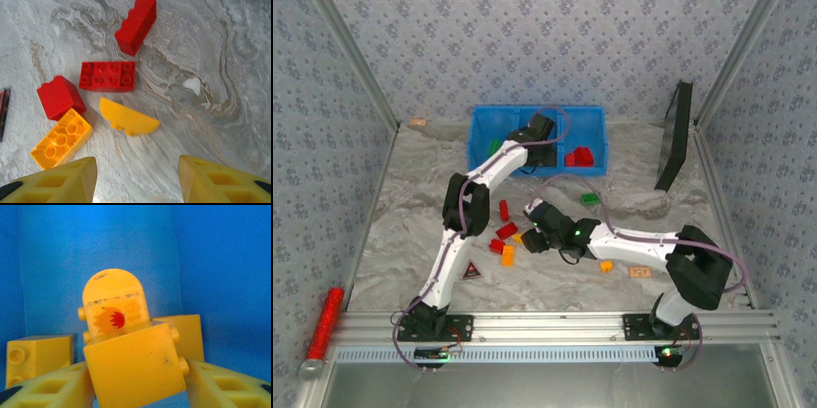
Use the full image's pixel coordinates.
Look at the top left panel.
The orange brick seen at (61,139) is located 113 millimeters from the end effector's fingertips.
